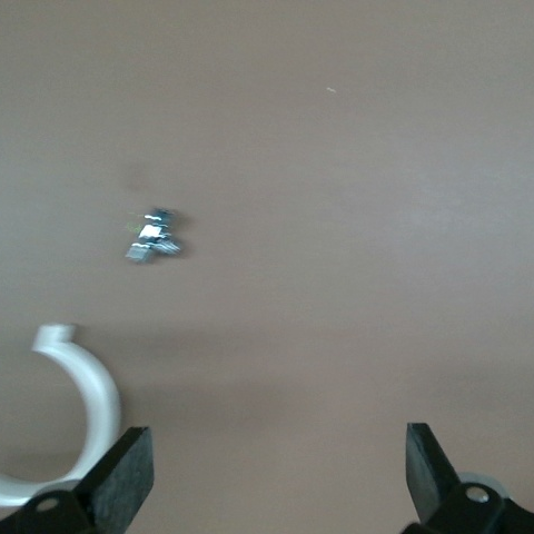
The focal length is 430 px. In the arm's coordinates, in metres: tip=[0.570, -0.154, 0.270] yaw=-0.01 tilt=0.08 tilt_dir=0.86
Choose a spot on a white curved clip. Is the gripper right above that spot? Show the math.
White curved clip: at (1, 490)
Spot straight below the gripper: (285, 325)
Error right in the image ≈ -0.281 m
Error up in the image ≈ -0.152 m
Image right, in the arm's axes = (cos(yaw), sin(yaw)) = (cos(-0.01), sin(-0.01)) = (1.000, -0.010)
Image up, in the arm's axes = (-sin(yaw), cos(yaw)) = (0.010, 1.000)
Move = error right * image right + error up * image up = -0.281 * (1.000, -0.010) + (-0.152) * (0.010, 1.000) = (-0.283, -0.149) m
Target = tip + move = (0.570, -0.154) + (-0.283, -0.149) = (0.287, -0.303) m
Distance to move = sqrt((-0.283)^2 + (-0.149)^2) = 0.320 m
Lined up (within 0.02 m)? 0.320 >= 0.02, so no
